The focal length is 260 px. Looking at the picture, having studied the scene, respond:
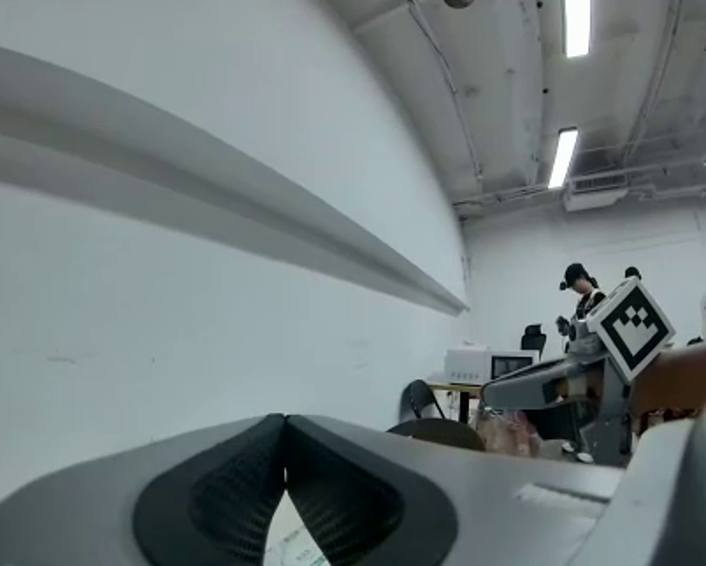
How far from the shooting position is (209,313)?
0.559 metres

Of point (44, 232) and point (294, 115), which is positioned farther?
point (294, 115)

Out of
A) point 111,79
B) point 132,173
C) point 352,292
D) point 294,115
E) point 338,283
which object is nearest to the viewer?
point 111,79

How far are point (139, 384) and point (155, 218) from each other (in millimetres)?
355

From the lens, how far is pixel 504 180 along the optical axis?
3.910 m

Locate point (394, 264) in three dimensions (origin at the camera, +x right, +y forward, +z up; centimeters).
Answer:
(23.5, 153.6, 10.4)

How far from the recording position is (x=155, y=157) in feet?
1.483

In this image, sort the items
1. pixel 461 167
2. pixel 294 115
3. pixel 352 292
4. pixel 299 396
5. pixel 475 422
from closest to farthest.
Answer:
pixel 294 115, pixel 299 396, pixel 352 292, pixel 475 422, pixel 461 167

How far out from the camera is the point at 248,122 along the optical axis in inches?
20.61

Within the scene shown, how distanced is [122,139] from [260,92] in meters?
0.370

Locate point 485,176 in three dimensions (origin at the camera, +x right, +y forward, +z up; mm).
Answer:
(2038, 3838, 1567)

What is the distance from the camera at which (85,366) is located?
0.991 feet

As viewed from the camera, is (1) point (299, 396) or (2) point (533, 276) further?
(2) point (533, 276)

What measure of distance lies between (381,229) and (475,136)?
2.773m

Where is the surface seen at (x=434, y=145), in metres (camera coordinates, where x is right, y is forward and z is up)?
(0.977, 2.888, 1.548)

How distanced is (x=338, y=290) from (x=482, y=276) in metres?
4.175

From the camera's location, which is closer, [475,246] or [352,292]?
[352,292]

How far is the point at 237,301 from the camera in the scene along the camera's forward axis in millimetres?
638

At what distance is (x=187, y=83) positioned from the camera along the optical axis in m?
0.383

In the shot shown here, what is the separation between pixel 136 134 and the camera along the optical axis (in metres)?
0.372

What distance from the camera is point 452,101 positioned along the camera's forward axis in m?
2.204

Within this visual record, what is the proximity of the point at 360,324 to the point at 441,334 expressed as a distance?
1890 millimetres

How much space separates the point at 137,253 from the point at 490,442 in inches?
122.21
